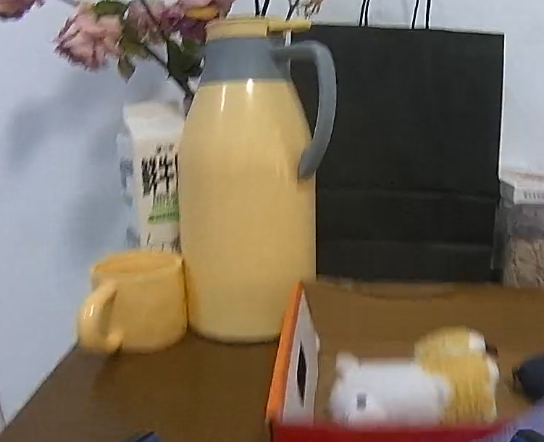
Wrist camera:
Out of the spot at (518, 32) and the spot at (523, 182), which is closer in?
The spot at (523, 182).
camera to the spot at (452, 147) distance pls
613 millimetres.
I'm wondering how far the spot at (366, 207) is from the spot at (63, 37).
396 millimetres.
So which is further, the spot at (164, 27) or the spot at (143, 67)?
The spot at (143, 67).
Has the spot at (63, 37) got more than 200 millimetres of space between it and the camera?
Yes.
